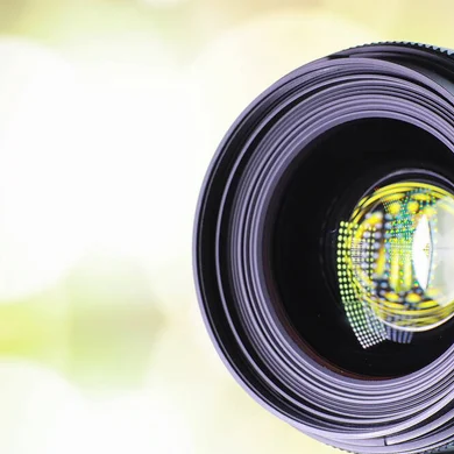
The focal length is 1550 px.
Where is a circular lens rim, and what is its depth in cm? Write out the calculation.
Location: (236, 339)
Edge pixels: (327, 440), (421, 49)
Apparent size = √((421 − 327)² + (440 − 49)²) = 402 px
True size ≈ 7.3 cm
Distance = focal length × true size ÷ apparent size = 1550 × 7.3 ÷ 402 = 28.1 cm
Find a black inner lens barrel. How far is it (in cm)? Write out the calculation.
Location: (319, 246)
Edge pixels: (352, 371), (363, 120)
Apparent size = √((363 − 352)² + (371 − 120)²) = 251 px
True size ≈ 5.1 cm
Distance = focal length × true size ÷ apparent size = 1550 × 5.1 ÷ 251 = 31.5 cm
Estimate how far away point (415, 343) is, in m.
0.308
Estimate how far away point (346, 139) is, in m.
0.309
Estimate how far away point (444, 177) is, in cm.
30.5
